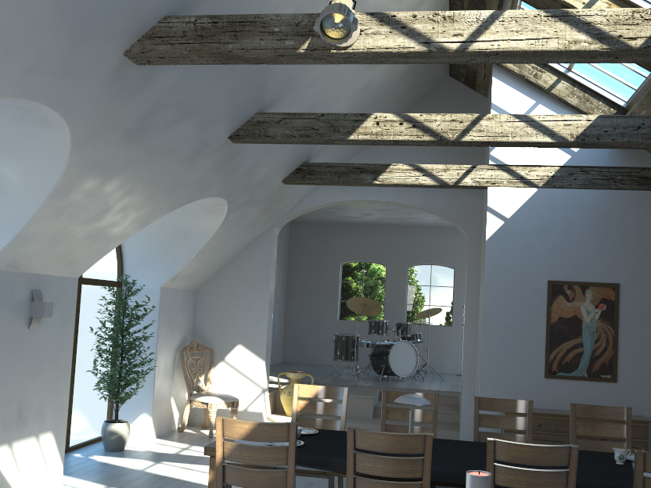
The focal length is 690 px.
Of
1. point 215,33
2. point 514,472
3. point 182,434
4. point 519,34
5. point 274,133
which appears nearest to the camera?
point 514,472

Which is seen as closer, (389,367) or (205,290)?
(205,290)

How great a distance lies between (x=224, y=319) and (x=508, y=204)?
405cm

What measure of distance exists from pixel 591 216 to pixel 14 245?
563 cm

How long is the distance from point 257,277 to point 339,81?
133 inches

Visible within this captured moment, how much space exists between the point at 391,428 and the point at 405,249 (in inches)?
345

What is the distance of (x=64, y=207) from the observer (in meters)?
5.24

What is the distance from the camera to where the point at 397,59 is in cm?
401

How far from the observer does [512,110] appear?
7684 mm

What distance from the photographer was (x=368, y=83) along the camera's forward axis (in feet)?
24.2

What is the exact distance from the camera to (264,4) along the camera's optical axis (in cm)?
481

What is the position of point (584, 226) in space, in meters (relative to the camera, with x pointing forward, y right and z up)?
(7.42, 2.79, 0.19)

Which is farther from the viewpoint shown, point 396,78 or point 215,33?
point 396,78

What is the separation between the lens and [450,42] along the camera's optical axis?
387cm

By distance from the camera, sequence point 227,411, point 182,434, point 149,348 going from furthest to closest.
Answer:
1. point 227,411
2. point 182,434
3. point 149,348

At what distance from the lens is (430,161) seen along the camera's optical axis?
9068 millimetres

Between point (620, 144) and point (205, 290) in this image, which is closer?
point (620, 144)

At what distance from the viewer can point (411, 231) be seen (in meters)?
14.2

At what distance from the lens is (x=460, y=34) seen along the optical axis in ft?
12.7

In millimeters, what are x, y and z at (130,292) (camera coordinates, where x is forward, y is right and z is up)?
(7740, -2167, -536)

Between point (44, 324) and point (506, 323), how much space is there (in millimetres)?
4614

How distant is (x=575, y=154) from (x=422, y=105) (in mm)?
2338

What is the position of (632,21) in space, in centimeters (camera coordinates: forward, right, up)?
(370, 164, 118)
